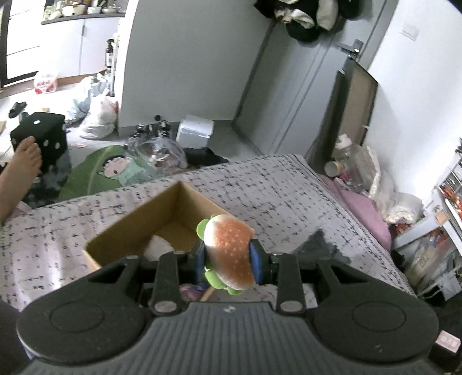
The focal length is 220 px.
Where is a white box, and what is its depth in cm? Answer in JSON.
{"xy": [195, 130], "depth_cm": 125.5}
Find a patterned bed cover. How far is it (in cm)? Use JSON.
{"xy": [276, 194], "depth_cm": 52.9}
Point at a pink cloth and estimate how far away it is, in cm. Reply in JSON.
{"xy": [360, 204], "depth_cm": 61.8}
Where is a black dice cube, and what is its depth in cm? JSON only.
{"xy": [48, 138], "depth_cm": 75.6}
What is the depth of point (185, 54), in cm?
105.5
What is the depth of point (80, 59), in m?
1.45
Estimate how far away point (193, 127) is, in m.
1.27
